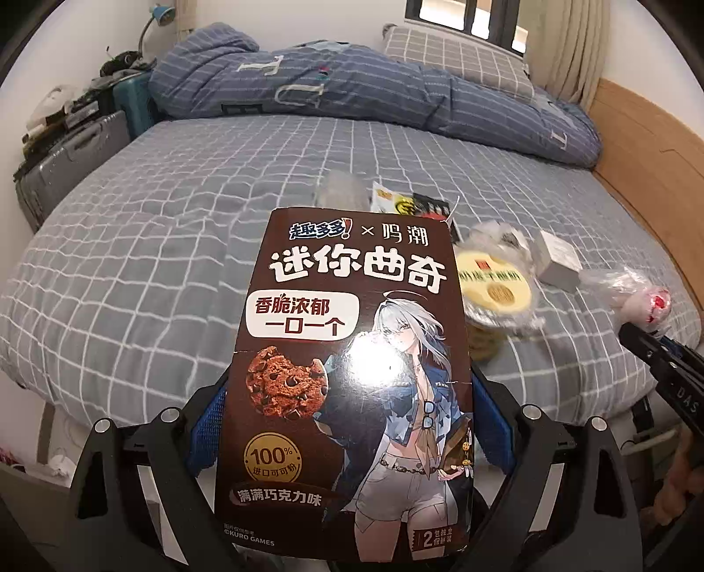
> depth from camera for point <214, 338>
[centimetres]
20.1 centimetres
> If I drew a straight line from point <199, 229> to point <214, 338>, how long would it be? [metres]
0.164 metres
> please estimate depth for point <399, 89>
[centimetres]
63.0 centimetres
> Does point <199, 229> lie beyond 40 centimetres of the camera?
no
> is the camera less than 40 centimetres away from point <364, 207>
yes
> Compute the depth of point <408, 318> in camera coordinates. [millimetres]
100 millimetres
